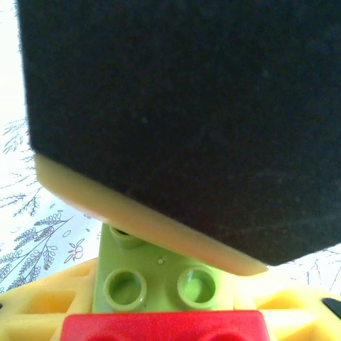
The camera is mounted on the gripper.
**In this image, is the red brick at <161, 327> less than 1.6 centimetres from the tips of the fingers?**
no

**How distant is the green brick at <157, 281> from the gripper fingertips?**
0.023 metres

